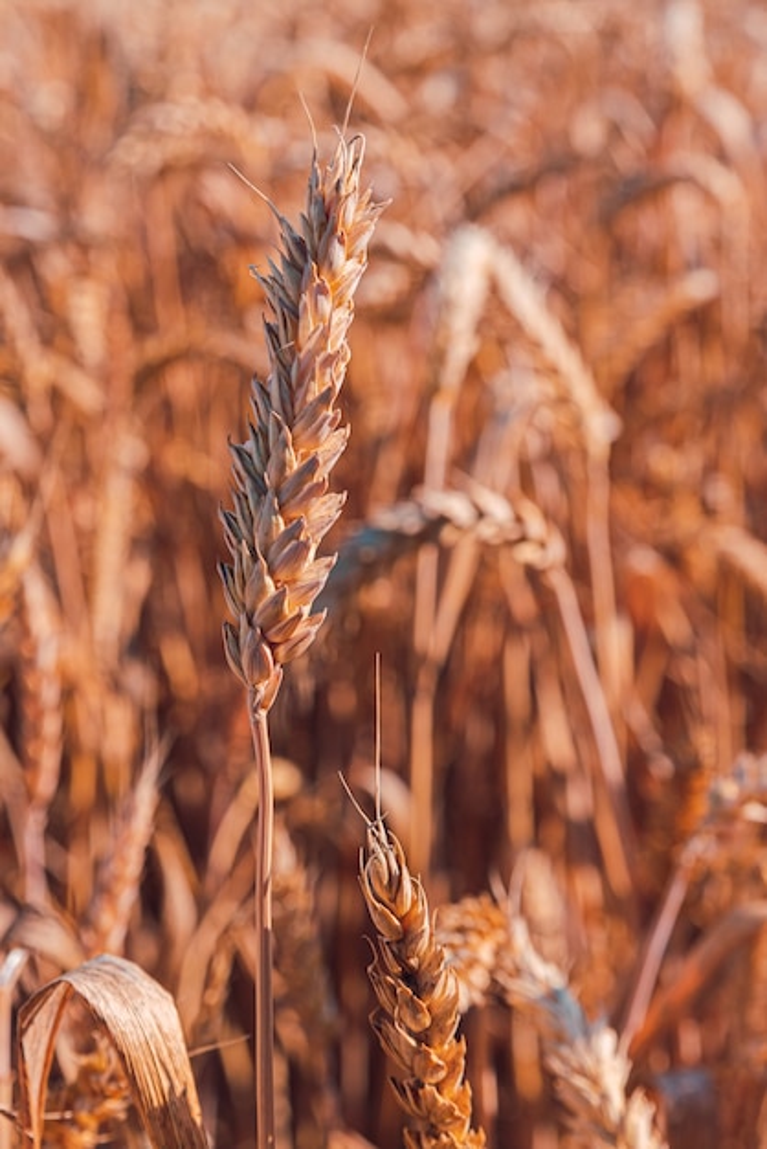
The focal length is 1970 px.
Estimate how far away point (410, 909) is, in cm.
32.0
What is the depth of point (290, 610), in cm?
31.6
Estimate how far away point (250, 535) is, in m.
0.321
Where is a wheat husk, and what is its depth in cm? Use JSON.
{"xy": [298, 430], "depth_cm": 31.7}
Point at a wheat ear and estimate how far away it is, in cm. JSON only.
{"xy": [415, 1001], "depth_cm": 32.3}
